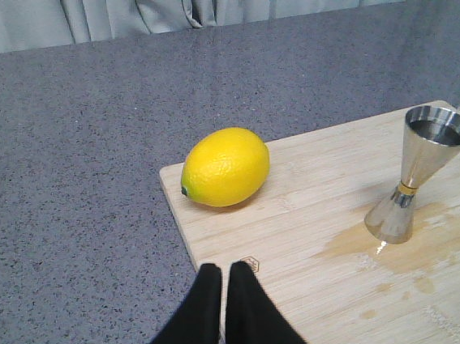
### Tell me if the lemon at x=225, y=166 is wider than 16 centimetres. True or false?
False.

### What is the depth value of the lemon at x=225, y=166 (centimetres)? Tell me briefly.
Approximately 33.2 centimetres.

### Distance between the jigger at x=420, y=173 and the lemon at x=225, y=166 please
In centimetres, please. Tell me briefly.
Somewhere around 14.8 centimetres.

